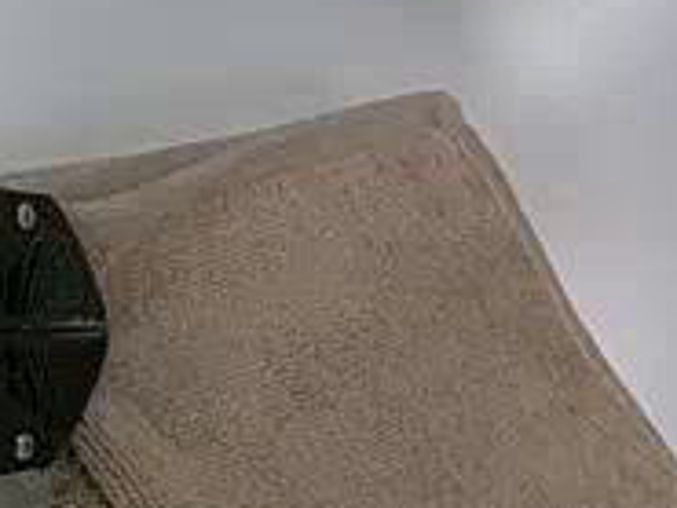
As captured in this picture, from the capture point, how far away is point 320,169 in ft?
0.896

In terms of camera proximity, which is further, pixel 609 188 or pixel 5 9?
pixel 609 188

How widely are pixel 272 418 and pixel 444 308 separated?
0.263 feet

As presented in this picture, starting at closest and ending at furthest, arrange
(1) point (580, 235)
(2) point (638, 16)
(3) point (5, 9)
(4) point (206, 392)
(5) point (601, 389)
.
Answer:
1. (4) point (206, 392)
2. (3) point (5, 9)
3. (5) point (601, 389)
4. (1) point (580, 235)
5. (2) point (638, 16)

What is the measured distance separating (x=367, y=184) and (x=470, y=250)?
0.046 meters

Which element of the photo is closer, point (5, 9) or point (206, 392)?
point (206, 392)

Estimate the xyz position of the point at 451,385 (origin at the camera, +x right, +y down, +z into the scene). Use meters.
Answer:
(0.038, 0.044, 0.264)

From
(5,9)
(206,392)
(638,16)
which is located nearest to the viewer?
(206,392)

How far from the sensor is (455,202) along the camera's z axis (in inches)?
11.76

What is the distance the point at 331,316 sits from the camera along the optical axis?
0.822 ft

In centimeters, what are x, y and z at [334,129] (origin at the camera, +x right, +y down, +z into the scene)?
(-0.1, -4.4, 28.7)

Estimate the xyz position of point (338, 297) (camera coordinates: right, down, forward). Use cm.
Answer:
(0.0, 1.4, 25.4)

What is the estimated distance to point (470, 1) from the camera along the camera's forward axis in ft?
1.338

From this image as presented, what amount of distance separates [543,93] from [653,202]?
83mm

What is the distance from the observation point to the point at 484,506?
248 millimetres

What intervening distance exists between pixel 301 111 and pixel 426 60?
0.280ft

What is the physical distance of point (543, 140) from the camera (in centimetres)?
38.9

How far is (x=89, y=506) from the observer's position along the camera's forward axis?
19.6 centimetres

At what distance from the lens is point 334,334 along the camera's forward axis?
0.248 metres

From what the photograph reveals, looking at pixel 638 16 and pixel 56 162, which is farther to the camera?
pixel 638 16

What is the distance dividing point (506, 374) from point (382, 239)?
0.216ft

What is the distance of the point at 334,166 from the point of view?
0.907 ft

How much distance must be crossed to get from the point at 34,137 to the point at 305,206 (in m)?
0.084
